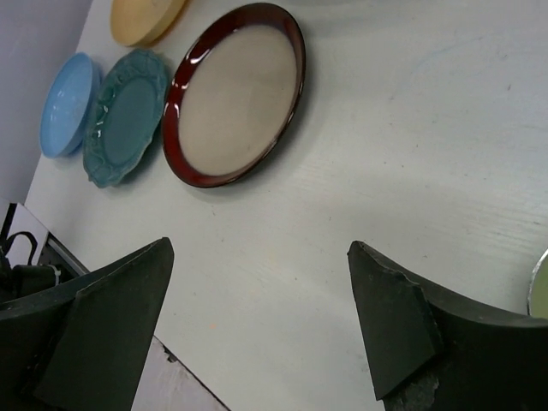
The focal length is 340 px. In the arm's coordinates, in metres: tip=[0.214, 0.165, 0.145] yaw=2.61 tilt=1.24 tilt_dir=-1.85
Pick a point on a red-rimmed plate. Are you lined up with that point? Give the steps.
Red-rimmed plate: at (235, 92)
Where the gripper would land if it went straight down: (367, 271)
Gap right in the image ≈ -0.135 m
Gap up in the image ≈ 0.205 m
Image right, in the arm's axes = (cos(yaw), sin(yaw)) = (cos(2.61), sin(2.61)) = (-0.862, 0.507)
Image up, in the arm's axes = (-sin(yaw), cos(yaw)) = (-0.507, -0.862)
Move = gap right * image right + gap up * image up = -0.135 * (-0.862, 0.507) + 0.205 * (-0.507, -0.862) = (0.012, -0.245) m
New position = tip + move = (0.214, 0.165) + (0.012, -0.245) = (0.226, -0.080) m
Length of the move = sqrt(0.012^2 + (-0.245)^2) = 0.245 m
Lined up (within 0.02 m)? 0.245 >= 0.02, so no
